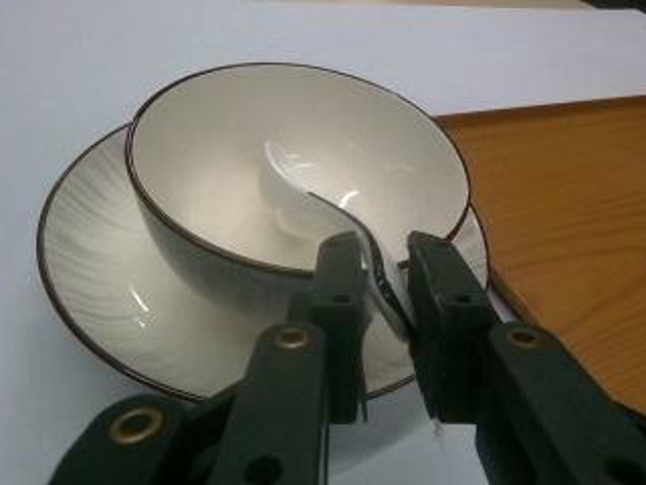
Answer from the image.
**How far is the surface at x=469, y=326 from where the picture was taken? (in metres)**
0.073 metres

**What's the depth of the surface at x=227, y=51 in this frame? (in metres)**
0.339 metres

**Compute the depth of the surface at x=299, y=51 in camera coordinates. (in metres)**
0.359 metres

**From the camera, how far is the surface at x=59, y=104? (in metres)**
0.264 metres

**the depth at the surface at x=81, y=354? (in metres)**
0.165 metres

